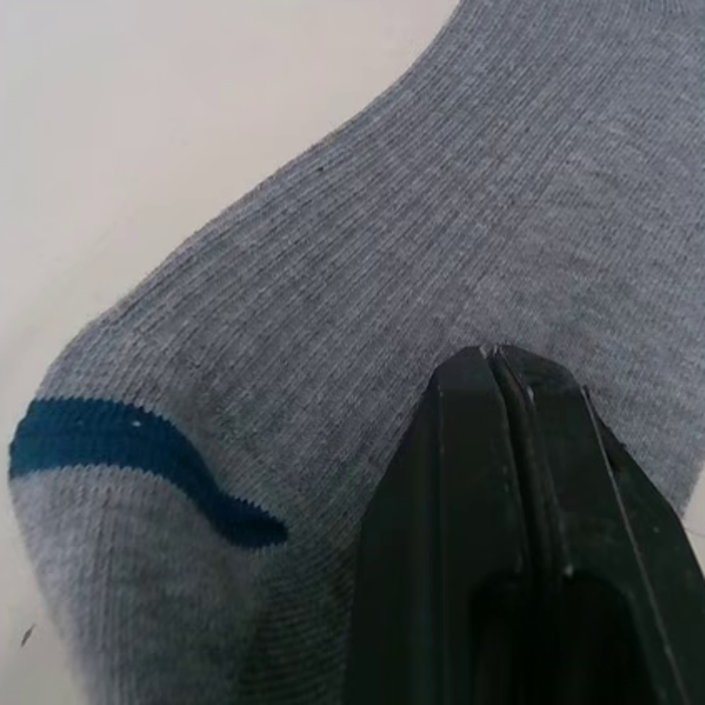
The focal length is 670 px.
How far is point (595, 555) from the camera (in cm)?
5.6
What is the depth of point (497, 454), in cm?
6.5
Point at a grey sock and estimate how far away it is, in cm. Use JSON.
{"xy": [590, 184], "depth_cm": 10.6}
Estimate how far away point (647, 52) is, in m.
0.120
